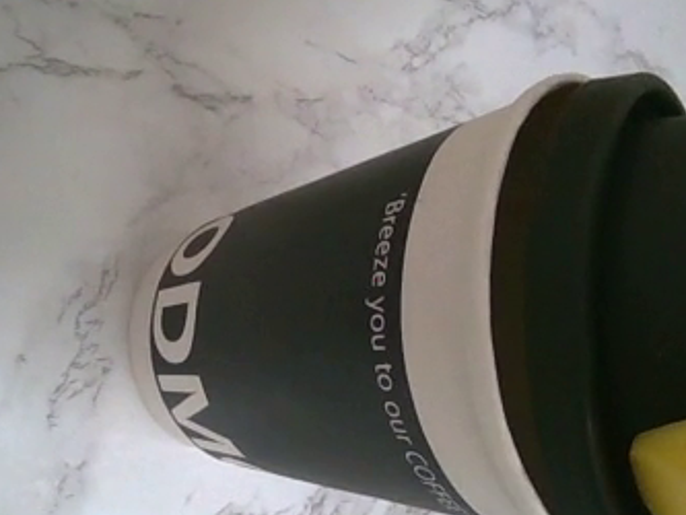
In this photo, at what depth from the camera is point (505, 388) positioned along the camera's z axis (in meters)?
0.119

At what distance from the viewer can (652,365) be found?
0.378 ft

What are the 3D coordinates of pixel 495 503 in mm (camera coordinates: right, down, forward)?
(24, 40, 129)

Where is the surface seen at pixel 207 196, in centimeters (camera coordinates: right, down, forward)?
(-3.8, -1.7, 22.4)

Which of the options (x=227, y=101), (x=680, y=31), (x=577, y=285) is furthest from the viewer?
(x=680, y=31)

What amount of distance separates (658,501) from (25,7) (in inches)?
6.60

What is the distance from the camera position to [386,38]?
298 mm

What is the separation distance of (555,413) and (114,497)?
11.9 cm

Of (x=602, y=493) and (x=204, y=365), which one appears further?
(x=204, y=365)

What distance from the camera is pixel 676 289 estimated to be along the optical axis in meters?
0.115

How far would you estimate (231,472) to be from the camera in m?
0.218

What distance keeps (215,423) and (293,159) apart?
0.335 ft

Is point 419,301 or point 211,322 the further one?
point 211,322

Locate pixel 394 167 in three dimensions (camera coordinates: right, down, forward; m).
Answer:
(0.009, -0.016, 0.151)

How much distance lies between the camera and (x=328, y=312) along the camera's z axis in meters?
0.143

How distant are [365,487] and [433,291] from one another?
50mm

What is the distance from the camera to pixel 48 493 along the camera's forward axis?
0.176 m

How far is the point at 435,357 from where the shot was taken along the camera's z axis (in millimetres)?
126

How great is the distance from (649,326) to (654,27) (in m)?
0.452

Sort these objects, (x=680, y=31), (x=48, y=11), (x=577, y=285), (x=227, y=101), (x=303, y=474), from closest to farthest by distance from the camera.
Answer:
(x=577, y=285)
(x=303, y=474)
(x=48, y=11)
(x=227, y=101)
(x=680, y=31)

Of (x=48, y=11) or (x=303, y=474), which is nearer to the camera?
(x=303, y=474)

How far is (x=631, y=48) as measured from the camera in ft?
1.582

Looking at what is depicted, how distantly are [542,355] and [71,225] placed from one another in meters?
0.121
